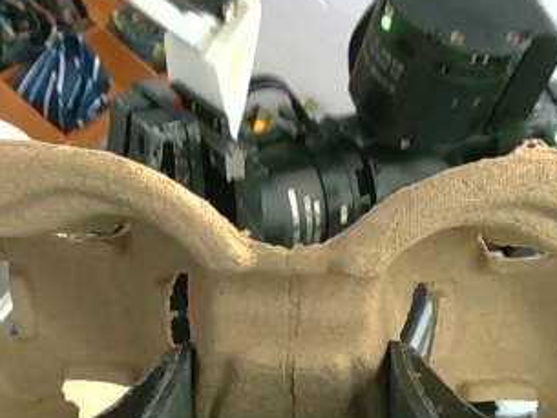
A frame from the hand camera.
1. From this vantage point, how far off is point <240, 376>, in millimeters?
133 mm
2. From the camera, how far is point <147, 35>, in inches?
32.4 in
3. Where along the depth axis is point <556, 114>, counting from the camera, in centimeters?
33.6 cm
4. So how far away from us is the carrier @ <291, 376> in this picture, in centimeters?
13.2 cm
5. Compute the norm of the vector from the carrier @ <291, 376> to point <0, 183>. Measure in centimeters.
6.2 cm
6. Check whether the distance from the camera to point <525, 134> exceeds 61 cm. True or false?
false
